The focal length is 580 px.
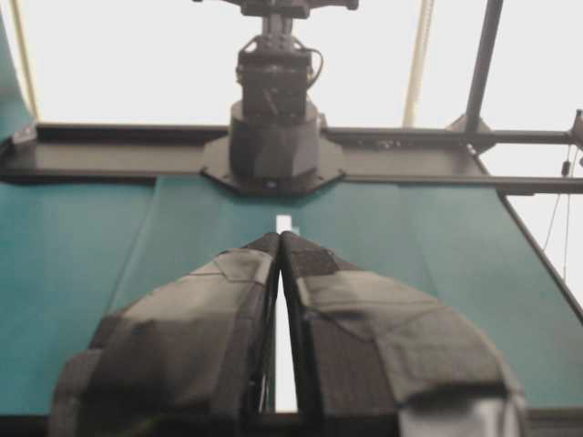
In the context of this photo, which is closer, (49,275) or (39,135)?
(49,275)

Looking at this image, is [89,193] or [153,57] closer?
[89,193]

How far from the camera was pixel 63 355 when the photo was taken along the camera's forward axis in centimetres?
44.3

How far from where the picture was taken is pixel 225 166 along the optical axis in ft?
2.38

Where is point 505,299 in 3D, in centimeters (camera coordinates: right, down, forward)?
(19.9, 7.5, 51.3)

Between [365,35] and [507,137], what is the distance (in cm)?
40.4

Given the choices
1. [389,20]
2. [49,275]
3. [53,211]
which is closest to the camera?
[49,275]

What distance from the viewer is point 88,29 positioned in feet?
3.66

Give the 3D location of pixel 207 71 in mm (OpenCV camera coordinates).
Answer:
(-147, -286, 1156)

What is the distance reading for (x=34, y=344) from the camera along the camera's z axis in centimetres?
45.3

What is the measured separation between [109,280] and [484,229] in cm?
38.7

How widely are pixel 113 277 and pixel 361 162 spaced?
373 millimetres

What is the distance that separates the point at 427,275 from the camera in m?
0.54

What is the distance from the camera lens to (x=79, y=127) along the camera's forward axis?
838 mm

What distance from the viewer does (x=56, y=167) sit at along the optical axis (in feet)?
2.43

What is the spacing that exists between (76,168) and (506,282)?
1.691ft

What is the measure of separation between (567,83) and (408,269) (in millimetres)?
890

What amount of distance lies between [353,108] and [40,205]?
0.74m

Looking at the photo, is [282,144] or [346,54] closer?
[282,144]

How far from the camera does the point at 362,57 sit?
1162 mm

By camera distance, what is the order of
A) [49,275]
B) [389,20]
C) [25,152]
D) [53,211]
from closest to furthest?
[49,275] → [53,211] → [25,152] → [389,20]

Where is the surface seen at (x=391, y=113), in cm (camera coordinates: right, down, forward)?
(23.2, -21.4, 122.0)

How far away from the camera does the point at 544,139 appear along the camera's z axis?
2.819 feet
